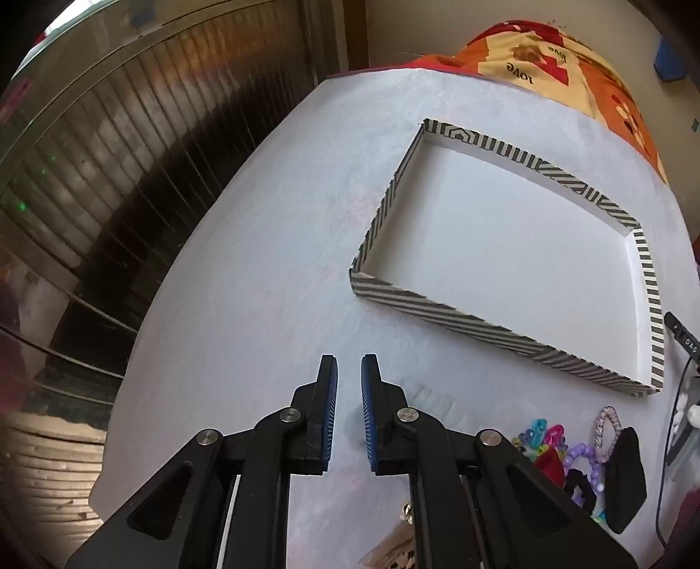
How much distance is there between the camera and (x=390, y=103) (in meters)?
0.307

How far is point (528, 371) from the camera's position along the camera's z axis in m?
0.168

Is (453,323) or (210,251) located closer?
(453,323)

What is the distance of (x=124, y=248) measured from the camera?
245mm

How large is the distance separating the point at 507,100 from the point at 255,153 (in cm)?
36.8

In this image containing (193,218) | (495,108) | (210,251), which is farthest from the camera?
(193,218)

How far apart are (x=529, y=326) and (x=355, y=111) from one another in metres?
0.338

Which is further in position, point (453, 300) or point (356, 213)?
point (356, 213)

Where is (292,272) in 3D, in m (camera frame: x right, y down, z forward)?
(-0.047, -0.017, 0.215)

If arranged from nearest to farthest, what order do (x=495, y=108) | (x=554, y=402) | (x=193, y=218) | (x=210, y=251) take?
(x=554, y=402) < (x=210, y=251) < (x=495, y=108) < (x=193, y=218)

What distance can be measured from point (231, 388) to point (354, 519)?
0.130m

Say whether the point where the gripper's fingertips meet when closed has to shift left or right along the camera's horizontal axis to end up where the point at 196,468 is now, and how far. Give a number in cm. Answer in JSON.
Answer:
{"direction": "left", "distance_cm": 4.0}

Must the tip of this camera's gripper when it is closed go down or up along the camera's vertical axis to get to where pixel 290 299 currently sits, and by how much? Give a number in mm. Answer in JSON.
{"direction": "up", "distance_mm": 30}

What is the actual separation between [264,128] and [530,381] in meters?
0.544

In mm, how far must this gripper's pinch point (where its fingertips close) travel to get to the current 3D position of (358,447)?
72

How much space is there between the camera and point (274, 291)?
0.208 meters

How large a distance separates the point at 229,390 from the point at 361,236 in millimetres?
163

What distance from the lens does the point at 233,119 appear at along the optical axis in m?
0.341

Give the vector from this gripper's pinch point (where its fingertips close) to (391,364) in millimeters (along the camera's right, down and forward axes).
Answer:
(29, 14, 49)

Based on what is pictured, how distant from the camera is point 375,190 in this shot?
248 millimetres

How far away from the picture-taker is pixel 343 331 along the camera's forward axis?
0.192 meters

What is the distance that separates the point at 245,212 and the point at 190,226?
17.7 cm

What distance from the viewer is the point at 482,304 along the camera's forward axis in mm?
193

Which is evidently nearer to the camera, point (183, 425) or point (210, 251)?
point (183, 425)

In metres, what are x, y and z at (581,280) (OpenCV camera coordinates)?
(0.232, -0.013, 0.195)

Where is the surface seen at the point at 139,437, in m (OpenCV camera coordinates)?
(-0.187, 0.128, 0.157)

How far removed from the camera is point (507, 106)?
10.60 inches
